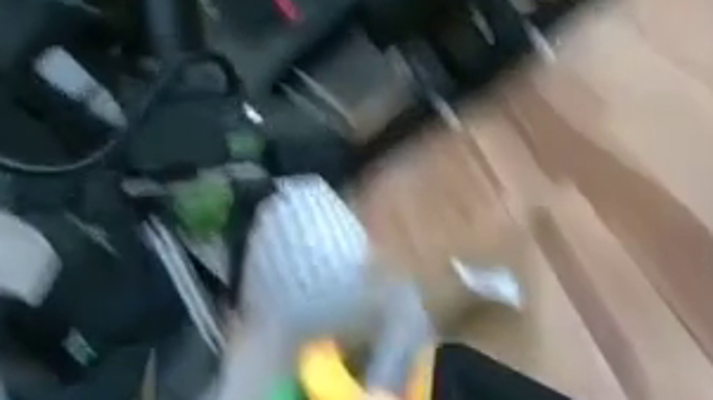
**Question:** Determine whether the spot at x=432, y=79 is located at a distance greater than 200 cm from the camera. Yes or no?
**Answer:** no

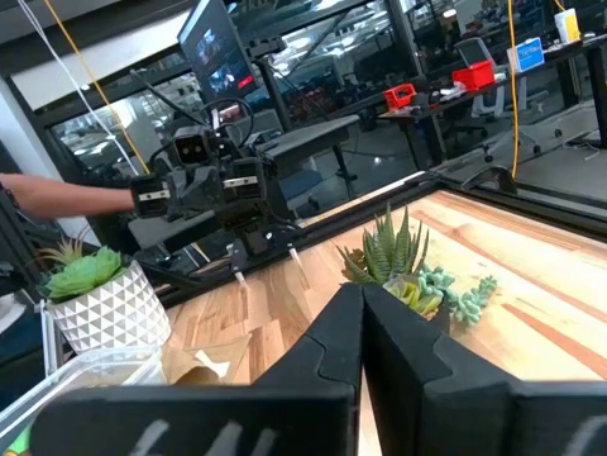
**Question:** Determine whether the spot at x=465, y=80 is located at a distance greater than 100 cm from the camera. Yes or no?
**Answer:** yes

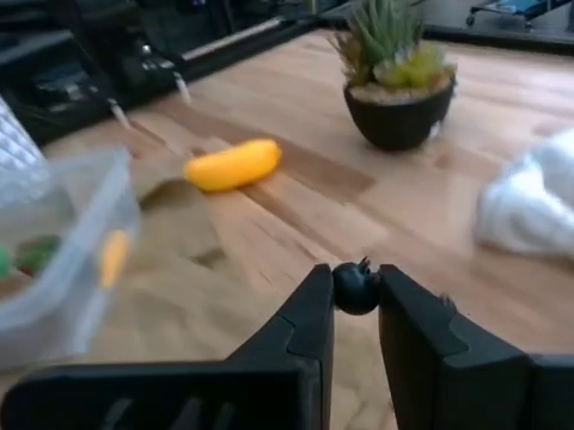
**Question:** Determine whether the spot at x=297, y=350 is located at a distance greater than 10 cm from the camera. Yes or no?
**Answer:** no

